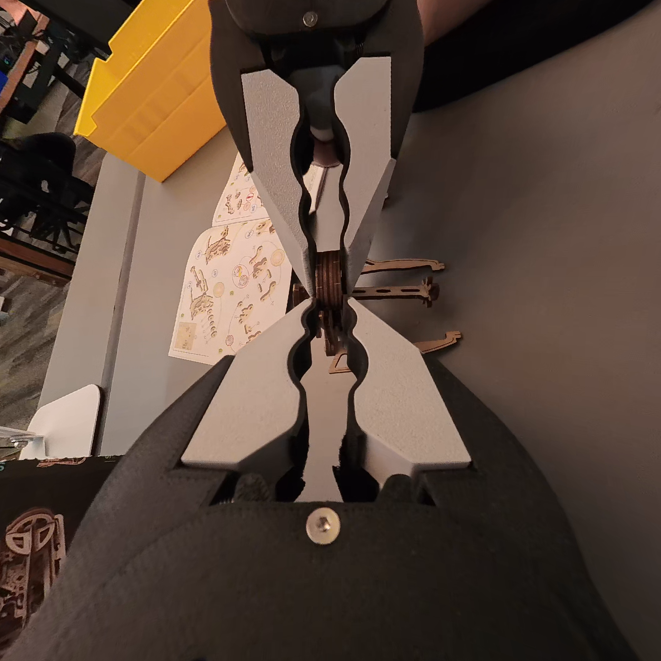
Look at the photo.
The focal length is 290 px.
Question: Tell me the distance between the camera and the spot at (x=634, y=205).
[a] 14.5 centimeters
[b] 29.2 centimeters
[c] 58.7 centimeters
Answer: a

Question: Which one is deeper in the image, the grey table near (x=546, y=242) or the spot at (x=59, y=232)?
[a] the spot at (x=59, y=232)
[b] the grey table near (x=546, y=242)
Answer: a

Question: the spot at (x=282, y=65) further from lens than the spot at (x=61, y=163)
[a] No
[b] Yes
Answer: a

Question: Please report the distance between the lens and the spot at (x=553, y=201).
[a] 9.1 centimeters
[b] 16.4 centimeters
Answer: b

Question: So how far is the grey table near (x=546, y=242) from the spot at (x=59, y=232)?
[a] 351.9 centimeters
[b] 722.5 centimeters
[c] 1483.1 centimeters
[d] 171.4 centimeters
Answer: a

